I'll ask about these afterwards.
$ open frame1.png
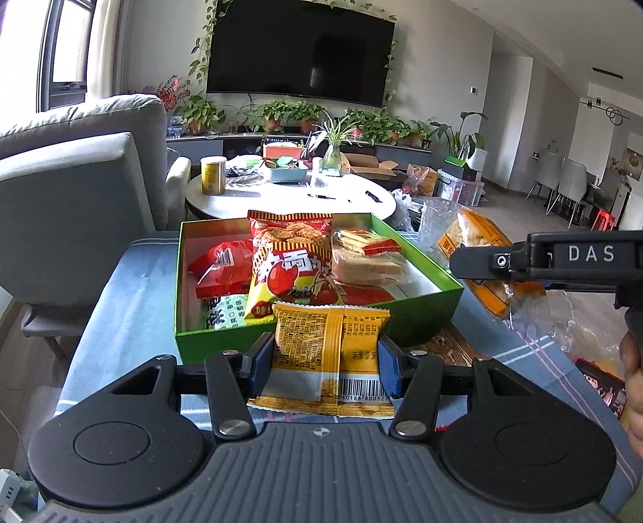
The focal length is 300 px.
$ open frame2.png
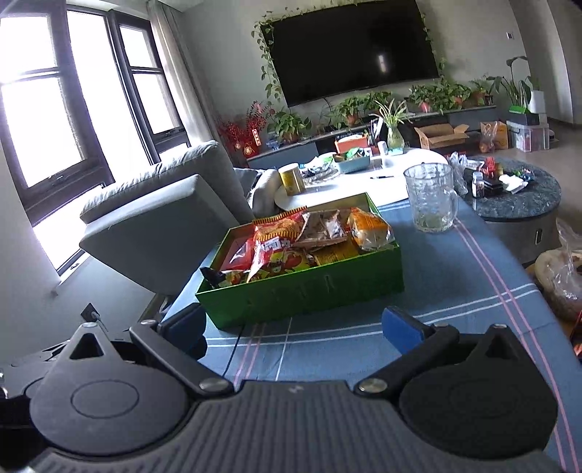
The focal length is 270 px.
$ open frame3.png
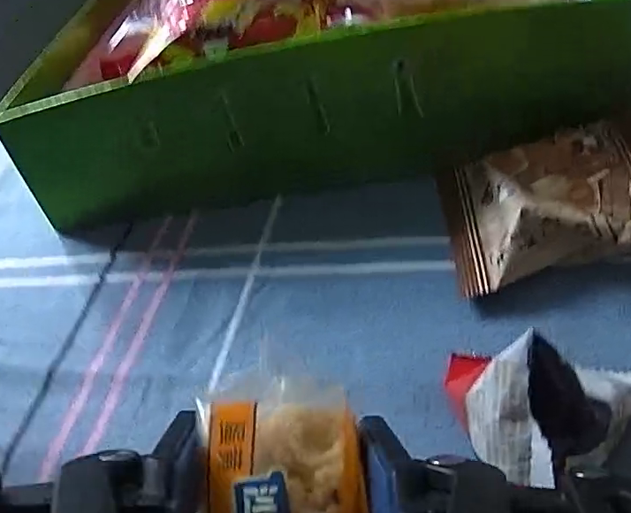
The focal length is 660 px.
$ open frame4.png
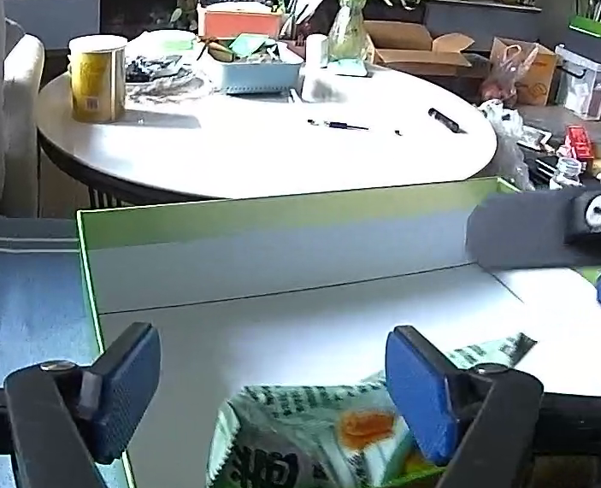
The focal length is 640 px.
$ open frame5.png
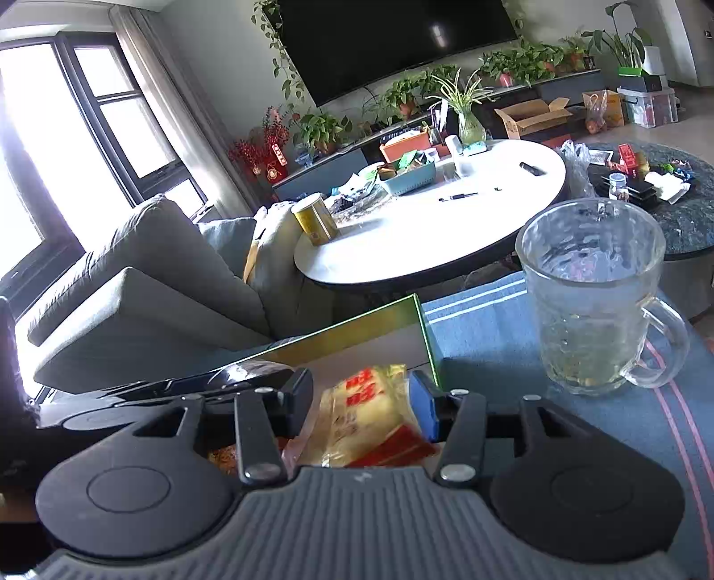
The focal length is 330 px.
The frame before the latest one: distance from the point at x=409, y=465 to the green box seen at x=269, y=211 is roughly 18.8cm
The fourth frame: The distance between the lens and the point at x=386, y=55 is 216.3cm.
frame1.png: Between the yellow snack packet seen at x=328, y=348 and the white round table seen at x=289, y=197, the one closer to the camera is the yellow snack packet.
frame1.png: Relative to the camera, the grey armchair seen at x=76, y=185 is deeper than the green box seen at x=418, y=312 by 8.9cm.
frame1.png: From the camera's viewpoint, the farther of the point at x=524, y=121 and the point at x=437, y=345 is the point at x=524, y=121.
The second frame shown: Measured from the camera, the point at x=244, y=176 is 96.2cm away.
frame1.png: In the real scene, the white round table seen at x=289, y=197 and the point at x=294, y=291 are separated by 73.6cm, point to point.
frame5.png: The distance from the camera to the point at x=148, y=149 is 164.2cm.
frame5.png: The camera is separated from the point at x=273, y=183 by 215.8cm.
